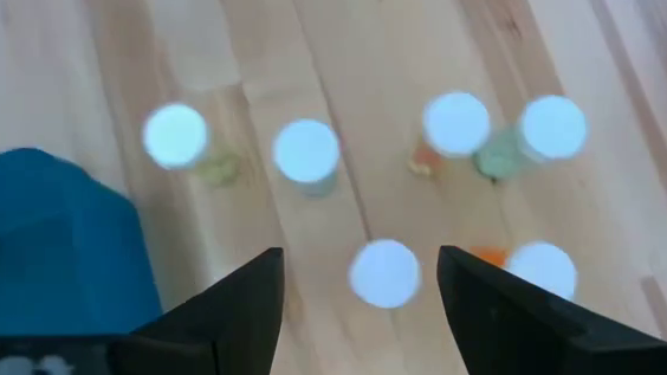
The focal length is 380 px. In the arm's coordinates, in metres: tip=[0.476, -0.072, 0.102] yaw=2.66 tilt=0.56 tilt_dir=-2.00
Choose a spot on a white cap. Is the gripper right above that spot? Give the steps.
White cap: at (383, 271)
Spot straight below the gripper: (360, 268)
Error right in the image ≈ 0.009 m
Error up in the image ≈ -0.001 m
Image right, in the arm's axes = (cos(yaw), sin(yaw)) = (cos(2.66), sin(2.66)) = (-0.886, 0.463)
Image up, in the arm's axes = (-sin(yaw), cos(yaw)) = (-0.463, -0.886)
Move = error right · image right + error up · image up = 0.009 · (-0.886, 0.463) + (-0.001) · (-0.463, -0.886) = (-0.008, 0.005) m
New position = tip + move = (0.476, -0.072) + (-0.008, 0.005) = (0.468, -0.067) m
Length of the move = √((-0.008)² + 0.005²) = 0.009 m
Lined up (within 0.02 m)? 0.009 < 0.02, so yes
